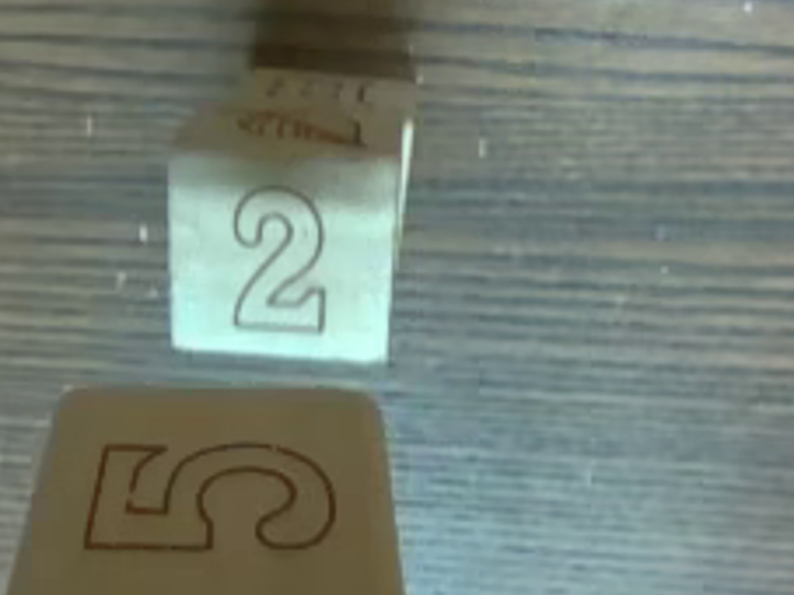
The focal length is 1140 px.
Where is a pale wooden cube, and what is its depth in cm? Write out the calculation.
Position in the image: (292, 159)
Opposite edges: (170, 206), (400, 223)
Apparent size = sqrt((400 - 170)**2 + (223 - 206)**2) = 231 px
Physical size ~ 3.0 cm
Distance = focal length * physical size / apparent size = 1140 * 3.0 / 231 = 14.8 cm
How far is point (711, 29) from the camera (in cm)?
18.9
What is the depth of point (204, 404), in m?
0.103
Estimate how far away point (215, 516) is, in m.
0.091
